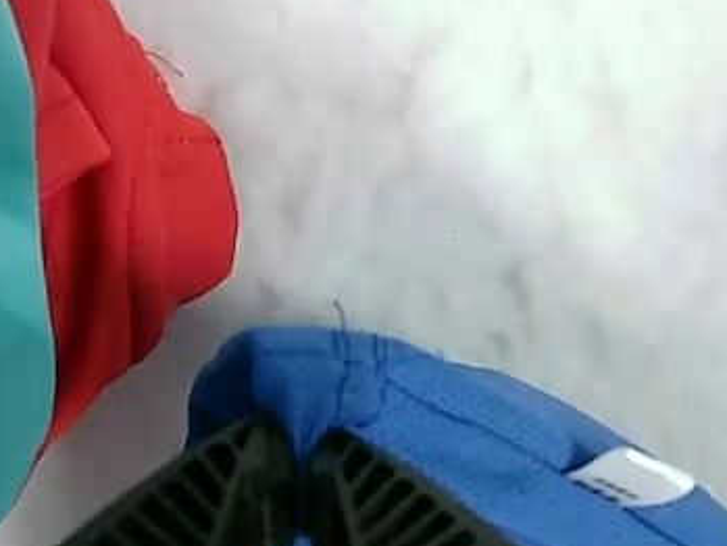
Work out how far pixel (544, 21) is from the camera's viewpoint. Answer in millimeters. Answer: 180
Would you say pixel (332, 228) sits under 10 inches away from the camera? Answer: yes
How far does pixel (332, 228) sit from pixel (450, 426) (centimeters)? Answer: 5.0
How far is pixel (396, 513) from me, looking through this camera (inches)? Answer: 4.2
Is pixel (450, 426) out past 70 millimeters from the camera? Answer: yes
